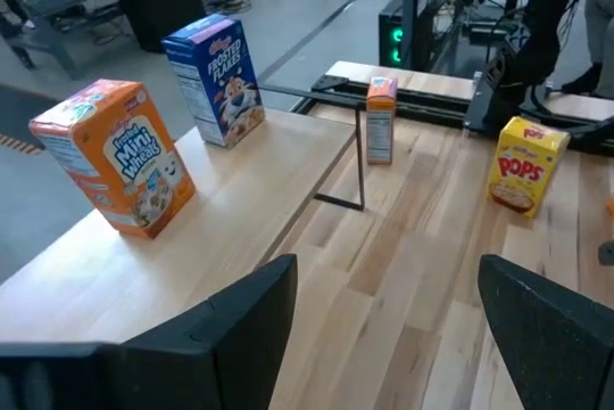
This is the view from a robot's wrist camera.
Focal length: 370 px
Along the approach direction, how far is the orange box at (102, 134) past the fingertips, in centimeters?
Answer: 18.1 cm
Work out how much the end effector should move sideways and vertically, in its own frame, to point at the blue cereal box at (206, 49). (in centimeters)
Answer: 16.0 cm to the left, then 7.9 cm up
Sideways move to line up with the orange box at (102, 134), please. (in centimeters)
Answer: 20.5 cm to the left
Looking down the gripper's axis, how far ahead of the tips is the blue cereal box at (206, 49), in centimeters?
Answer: 29.0 cm
